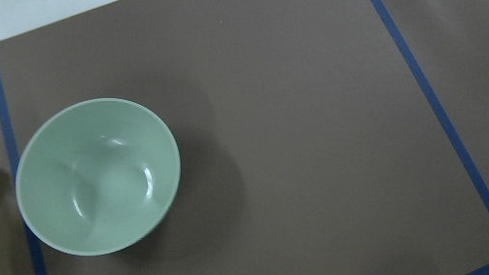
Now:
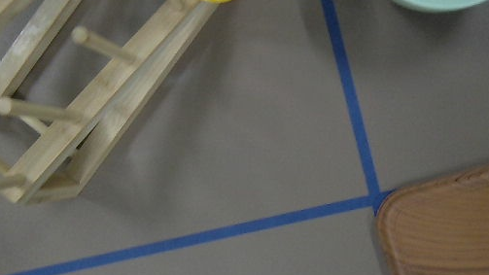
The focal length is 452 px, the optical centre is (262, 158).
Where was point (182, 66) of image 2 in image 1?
out of view
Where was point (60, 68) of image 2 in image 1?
out of view
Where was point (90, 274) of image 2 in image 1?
out of view
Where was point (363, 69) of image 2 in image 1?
out of view
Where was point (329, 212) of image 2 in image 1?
out of view
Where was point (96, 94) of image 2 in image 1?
out of view
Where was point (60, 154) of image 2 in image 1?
out of view
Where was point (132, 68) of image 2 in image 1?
out of view
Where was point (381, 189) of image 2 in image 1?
out of view
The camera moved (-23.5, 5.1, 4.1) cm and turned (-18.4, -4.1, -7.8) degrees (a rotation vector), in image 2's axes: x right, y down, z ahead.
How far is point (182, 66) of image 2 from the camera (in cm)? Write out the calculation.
In image 1: out of view, so can't triangulate
Estimated depth ≈ 39.7 cm
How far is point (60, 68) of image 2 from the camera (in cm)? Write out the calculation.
In image 1: out of view, so can't triangulate
Estimated depth ≈ 40.5 cm
